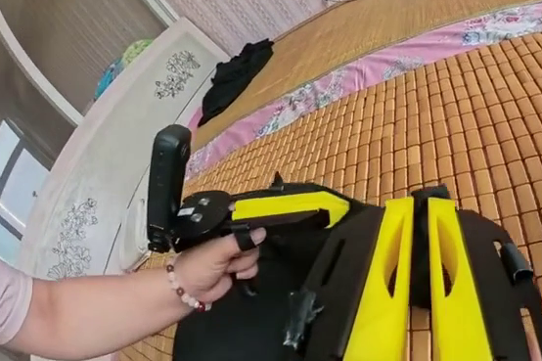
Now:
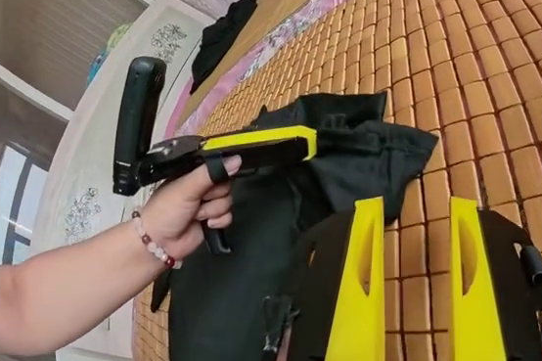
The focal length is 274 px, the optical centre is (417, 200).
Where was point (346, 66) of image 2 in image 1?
[369, 158]
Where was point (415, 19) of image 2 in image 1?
[427, 129]
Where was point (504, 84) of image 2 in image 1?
[489, 202]
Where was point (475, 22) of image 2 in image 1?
[474, 145]
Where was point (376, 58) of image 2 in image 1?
[395, 158]
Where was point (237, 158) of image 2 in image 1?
moved
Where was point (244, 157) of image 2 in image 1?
moved
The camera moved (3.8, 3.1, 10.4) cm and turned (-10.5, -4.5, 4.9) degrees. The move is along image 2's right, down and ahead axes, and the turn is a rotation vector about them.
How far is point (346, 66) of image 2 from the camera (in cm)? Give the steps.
In image 1: (369, 158)
Lens distortion: too large to triangulate
Depth ≈ 32.9 cm
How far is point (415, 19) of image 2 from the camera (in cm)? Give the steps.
In image 1: (427, 129)
Lens distortion: too large to triangulate
Depth ≈ 29.3 cm
